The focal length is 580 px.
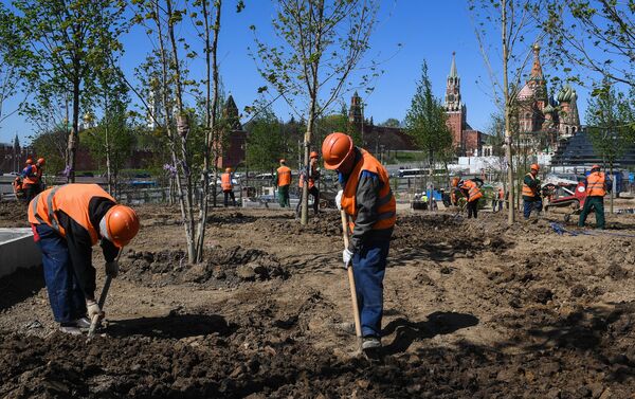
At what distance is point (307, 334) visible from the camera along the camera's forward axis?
16.6ft

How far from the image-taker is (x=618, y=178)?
3638 cm

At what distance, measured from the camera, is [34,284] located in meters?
6.84

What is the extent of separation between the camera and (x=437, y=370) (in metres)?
4.09

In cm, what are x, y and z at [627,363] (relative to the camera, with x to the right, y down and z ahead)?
(220, 116, 412)

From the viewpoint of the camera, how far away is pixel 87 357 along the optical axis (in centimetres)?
413

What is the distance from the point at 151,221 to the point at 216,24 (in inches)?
261

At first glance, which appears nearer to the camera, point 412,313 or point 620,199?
point 412,313

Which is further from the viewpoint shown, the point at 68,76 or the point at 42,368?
the point at 68,76

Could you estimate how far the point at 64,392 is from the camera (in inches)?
128

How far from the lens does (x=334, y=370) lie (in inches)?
163

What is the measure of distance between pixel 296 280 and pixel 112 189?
45.1 ft

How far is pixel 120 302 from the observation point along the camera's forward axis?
241 inches

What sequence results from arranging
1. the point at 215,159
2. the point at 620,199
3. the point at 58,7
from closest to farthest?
1. the point at 215,159
2. the point at 58,7
3. the point at 620,199

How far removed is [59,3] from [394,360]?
405 inches

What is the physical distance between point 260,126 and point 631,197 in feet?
78.4

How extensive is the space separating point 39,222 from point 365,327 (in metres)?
2.85

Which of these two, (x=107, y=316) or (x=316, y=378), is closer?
(x=316, y=378)

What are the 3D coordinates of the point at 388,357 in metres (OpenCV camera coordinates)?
(0.54, 1.19, 4.38)

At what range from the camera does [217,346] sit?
4.66m

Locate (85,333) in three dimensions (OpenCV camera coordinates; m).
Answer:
(-1.92, 1.11, 4.81)

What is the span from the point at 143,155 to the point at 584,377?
59627mm

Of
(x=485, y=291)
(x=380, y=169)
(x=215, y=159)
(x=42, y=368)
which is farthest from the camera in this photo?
(x=215, y=159)
